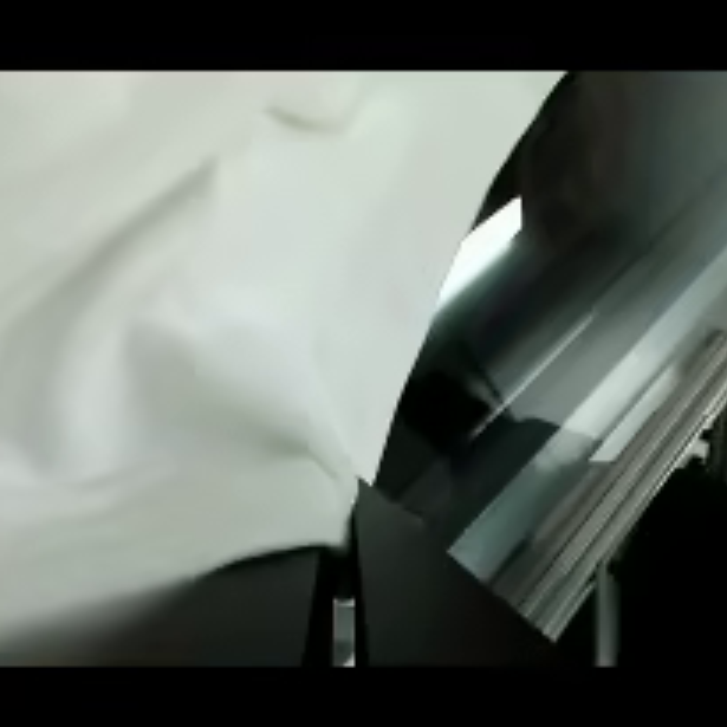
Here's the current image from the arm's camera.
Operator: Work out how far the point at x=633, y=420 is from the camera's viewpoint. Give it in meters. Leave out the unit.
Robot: 0.512
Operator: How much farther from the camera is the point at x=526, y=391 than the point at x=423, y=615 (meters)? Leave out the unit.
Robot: 0.267
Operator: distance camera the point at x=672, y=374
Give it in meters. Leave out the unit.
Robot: 0.542
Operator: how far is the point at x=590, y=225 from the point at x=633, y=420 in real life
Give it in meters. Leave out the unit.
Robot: 0.170
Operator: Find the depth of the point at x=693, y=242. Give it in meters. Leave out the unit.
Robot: 0.495
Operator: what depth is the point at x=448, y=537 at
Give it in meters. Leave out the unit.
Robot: 0.371
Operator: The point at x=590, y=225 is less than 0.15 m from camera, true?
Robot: No.
